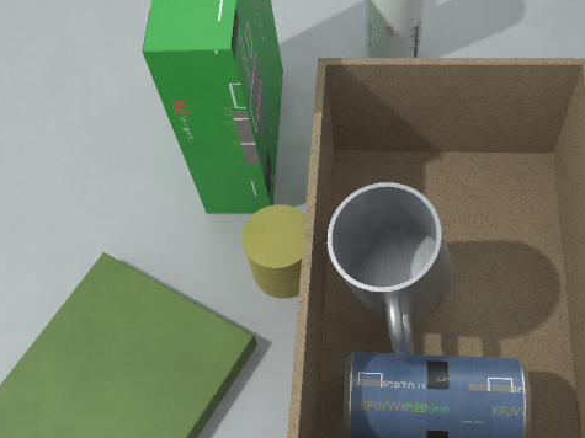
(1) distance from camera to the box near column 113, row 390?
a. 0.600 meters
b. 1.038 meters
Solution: a.
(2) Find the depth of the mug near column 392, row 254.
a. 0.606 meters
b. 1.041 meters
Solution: a.
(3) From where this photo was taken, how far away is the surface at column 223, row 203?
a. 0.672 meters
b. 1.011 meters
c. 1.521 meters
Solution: a.
